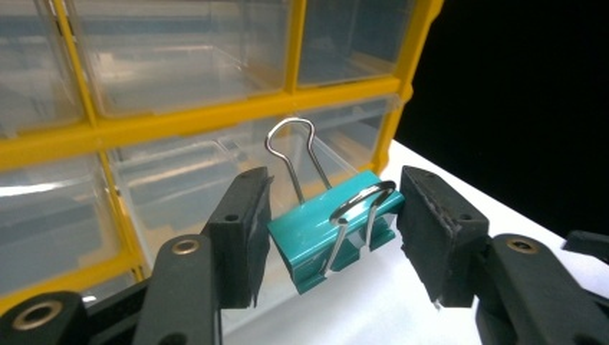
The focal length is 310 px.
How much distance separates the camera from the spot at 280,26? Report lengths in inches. 7.6 inches
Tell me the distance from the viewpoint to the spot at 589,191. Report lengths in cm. 82.0 centimetres
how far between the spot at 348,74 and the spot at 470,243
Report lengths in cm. 20.4 centimetres
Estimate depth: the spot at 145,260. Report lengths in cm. 21.3 centimetres
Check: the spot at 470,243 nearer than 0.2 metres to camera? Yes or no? Yes
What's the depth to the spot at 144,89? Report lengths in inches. 6.5 inches
